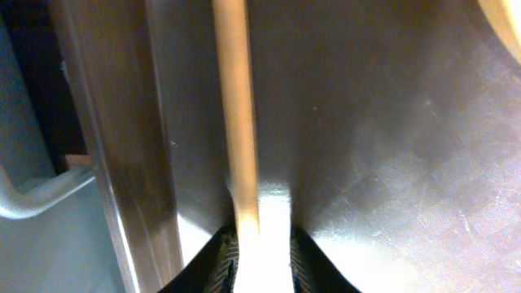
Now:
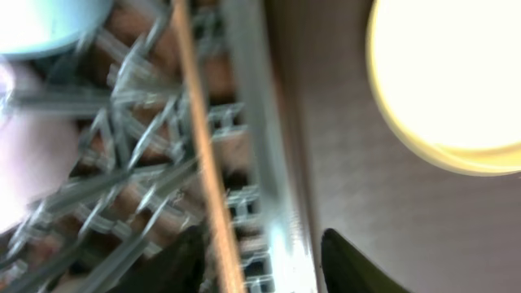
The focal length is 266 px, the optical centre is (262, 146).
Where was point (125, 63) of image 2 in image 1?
out of view
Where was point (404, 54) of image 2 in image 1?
out of view
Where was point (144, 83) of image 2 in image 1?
out of view
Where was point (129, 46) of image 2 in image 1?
out of view
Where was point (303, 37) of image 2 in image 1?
out of view
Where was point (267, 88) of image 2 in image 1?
out of view
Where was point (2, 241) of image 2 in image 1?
out of view
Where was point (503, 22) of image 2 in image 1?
out of view
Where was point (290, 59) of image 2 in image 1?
out of view
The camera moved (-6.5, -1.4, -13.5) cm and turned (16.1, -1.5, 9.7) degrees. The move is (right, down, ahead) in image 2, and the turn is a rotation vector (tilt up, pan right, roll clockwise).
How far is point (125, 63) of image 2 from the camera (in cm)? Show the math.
Same point in image 1: out of view, so can't triangulate
Depth ≈ 17.8 cm
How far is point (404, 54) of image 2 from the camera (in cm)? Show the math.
Same point in image 1: out of view, so can't triangulate
Depth ≈ 19.6 cm
